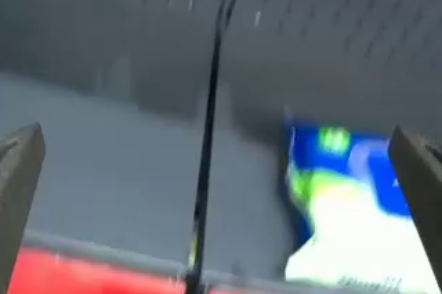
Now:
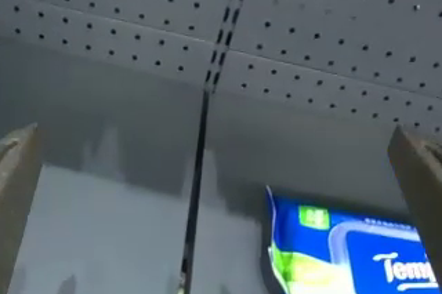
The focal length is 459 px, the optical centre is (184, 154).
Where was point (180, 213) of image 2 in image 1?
[194, 139]
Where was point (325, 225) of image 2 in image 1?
[345, 147]
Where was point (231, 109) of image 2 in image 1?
[244, 46]
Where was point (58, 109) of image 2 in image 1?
[67, 38]
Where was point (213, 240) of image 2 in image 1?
[228, 166]
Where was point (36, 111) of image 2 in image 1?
[44, 39]
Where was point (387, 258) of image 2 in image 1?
hidden
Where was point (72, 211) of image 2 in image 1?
[84, 134]
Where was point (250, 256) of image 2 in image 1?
[266, 182]
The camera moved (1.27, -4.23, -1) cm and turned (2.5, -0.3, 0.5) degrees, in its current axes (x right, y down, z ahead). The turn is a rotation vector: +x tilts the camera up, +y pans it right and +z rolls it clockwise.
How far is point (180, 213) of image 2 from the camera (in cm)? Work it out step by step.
Match in image 1: (194, 139)
Lens distortion: small
Corrected for the turn = (194, 139) rotated by (-2.5, 0.3, -0.5) degrees = (196, 159)
Shift in y = 159 - 213 = -54 px
Pixels from centre = 159 - 154 = 5 px
Depth = (focal length * move down - pixels from centre * move ahead) / shift = (459 * (-4.23) - 5 * (-1)) / (-54) = (-1941.57 - (-5)) / (-54) = -1936.57 / (-54) = 35.9 cm
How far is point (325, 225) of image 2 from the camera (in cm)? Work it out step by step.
Match in image 1: (345, 147)
Lens distortion: small
Corrected for the turn = (345, 147) rotated by (-2.5, 0.3, -0.5) degrees = (348, 166)
Shift in y = 166 - 225 = -59 px
Pixels from centre = 166 - 154 = 12 px
Depth = (focal length * move down - pixels from centre * move ahead) / shift = (459 * (-4.23) - 12 * (-1)) / (-59) = (-1941.57 - (-12)) / (-59) = -1929.57 / (-59) = 32.7 cm
